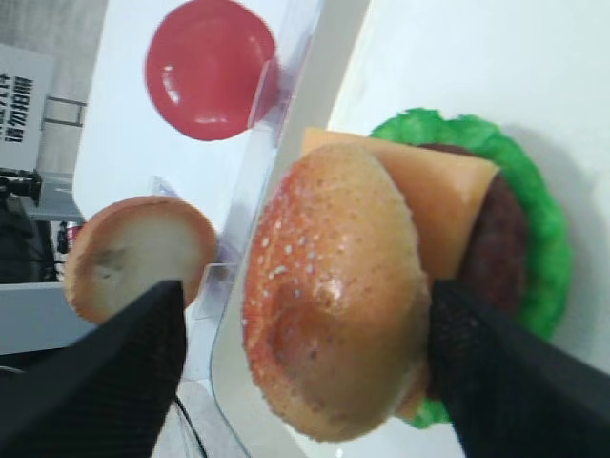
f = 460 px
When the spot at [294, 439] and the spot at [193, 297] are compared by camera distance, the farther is the spot at [193, 297].
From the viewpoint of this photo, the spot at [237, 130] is 289 mm away.
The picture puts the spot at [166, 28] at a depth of 250 mm.
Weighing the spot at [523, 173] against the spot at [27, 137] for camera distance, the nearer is the spot at [523, 173].
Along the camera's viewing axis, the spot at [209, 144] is 378 mm out.
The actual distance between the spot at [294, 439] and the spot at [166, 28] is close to 245 mm.
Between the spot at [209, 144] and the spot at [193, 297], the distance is 124 mm.
